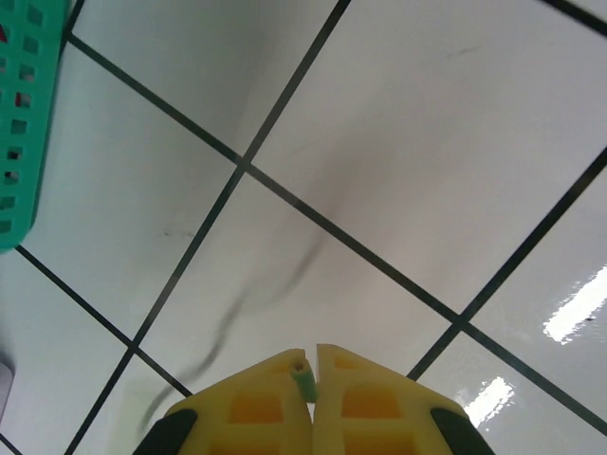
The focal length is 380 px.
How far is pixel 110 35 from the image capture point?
15.7 cm

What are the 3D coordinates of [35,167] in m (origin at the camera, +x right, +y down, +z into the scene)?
(-0.118, -0.028, 0.163)

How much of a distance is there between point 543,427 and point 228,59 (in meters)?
0.179

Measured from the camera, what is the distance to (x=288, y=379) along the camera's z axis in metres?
0.074

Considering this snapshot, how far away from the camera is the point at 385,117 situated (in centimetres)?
13.3

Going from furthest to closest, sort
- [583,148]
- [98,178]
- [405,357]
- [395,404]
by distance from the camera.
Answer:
[98,178] → [405,357] → [583,148] → [395,404]

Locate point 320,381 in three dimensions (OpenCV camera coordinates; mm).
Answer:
(3, 29, 72)

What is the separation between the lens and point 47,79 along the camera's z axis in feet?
0.513

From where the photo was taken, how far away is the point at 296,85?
14.0 cm

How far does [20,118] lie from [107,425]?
0.145 m

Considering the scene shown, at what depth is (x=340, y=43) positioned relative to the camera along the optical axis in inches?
5.27

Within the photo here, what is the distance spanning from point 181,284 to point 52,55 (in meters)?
0.110

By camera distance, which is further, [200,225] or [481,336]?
[200,225]

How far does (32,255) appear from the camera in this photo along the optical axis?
0.181 meters

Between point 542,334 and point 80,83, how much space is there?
0.687 feet

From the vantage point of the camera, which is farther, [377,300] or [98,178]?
[98,178]

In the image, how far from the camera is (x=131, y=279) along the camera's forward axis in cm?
16.8
